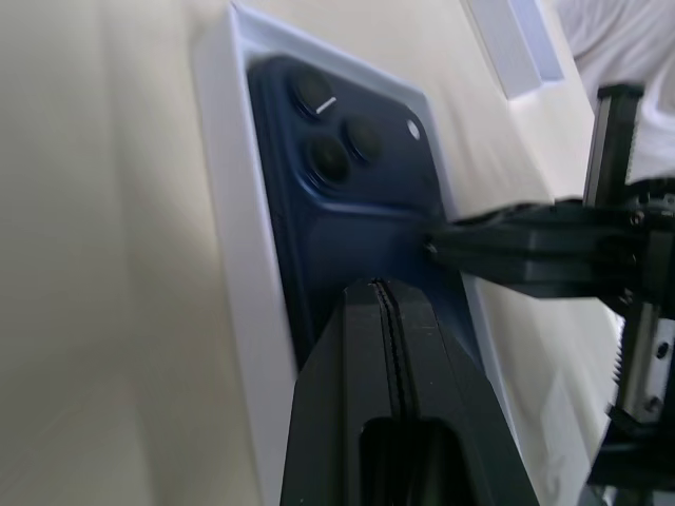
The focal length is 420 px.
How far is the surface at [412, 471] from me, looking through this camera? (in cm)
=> 5.9 cm.
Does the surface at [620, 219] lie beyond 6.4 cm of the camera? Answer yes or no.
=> Yes.
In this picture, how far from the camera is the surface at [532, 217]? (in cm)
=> 13.2 cm.
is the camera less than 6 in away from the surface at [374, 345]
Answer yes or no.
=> Yes.
